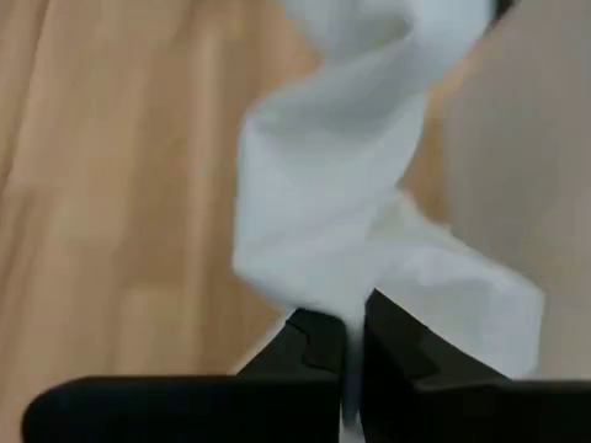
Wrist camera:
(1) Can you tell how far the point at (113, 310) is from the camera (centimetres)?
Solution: Around 28.8 centimetres.
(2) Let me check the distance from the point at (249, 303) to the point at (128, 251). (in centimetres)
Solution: It's about 10.0 centimetres.
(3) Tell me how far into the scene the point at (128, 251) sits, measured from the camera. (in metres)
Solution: The point at (128, 251) sits about 0.306 metres away.
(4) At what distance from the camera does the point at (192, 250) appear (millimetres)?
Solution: The depth is 317 millimetres.
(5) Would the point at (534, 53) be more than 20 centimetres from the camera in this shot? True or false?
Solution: true
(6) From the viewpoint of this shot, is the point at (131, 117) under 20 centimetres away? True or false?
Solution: false
